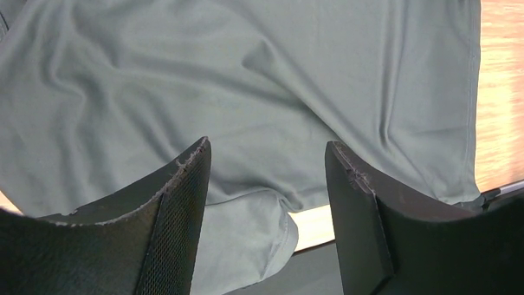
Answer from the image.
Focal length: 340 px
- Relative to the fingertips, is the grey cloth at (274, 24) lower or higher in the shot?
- Higher.
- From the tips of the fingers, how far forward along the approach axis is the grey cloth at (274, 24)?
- About 19.0 cm.
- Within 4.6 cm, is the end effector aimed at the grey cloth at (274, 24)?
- No.
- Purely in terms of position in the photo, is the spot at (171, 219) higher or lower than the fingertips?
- Lower.
